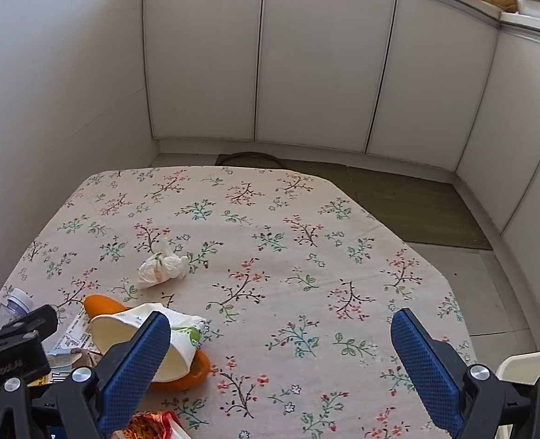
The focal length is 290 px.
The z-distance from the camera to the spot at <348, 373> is 23.0 cm.
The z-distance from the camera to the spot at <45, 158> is 47.5 cm.
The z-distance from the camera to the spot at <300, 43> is 75.8 cm.
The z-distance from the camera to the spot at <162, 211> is 37.8 cm.
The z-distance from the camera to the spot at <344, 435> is 18.3 cm.
